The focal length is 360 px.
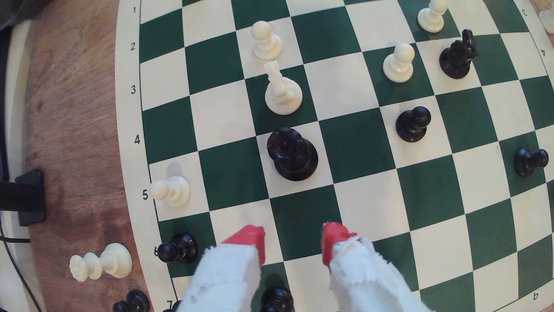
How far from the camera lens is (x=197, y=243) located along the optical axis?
202 mm

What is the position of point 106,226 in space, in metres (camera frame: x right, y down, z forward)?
(-0.127, 0.044, 0.212)

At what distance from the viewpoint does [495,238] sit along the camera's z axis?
182mm

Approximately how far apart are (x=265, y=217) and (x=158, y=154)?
0.079 meters

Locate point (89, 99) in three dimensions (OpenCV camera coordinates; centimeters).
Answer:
(-15.4, -4.8, 22.6)

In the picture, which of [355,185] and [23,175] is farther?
[23,175]

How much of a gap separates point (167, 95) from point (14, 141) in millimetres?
194

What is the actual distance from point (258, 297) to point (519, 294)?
176 millimetres

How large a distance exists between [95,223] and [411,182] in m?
0.211

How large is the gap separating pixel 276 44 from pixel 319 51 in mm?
27

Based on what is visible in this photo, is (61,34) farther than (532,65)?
Yes

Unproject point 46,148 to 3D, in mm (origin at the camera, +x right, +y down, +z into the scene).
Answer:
(-204, -12, 228)

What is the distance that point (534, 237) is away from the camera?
0.177 metres

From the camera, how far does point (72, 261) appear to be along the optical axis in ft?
0.528

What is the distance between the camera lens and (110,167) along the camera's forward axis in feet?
0.710

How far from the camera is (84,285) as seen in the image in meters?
0.210

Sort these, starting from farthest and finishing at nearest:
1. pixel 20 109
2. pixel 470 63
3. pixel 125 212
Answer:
pixel 20 109 → pixel 125 212 → pixel 470 63

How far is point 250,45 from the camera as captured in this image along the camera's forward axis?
214mm

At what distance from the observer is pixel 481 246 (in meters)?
0.183

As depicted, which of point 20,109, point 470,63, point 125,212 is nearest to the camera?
point 470,63

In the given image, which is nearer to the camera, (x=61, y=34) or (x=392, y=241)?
(x=392, y=241)

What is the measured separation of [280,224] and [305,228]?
0.014 meters

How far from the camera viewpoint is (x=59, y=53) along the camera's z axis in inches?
9.43
